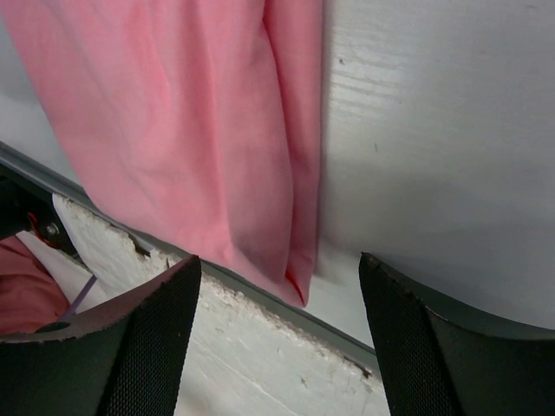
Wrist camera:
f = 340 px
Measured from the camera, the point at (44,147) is 0.306 m away.
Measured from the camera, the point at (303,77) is 0.120 m away.
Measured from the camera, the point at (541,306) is 0.113 m away.
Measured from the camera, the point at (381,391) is 0.172 m away.
